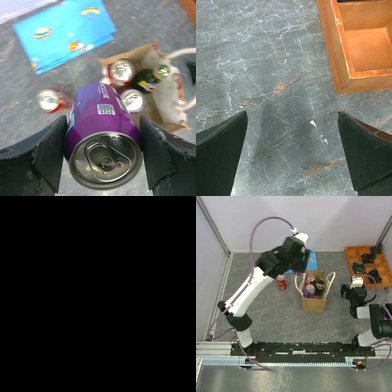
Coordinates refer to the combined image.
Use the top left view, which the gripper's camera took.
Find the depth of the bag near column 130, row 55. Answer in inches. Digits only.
14

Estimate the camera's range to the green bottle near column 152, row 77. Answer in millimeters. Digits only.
342

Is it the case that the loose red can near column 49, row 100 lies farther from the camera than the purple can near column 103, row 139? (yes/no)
Yes

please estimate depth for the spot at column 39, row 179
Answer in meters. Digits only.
0.08

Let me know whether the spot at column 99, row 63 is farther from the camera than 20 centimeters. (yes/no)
Yes

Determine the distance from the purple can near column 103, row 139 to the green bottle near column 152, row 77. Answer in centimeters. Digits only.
27

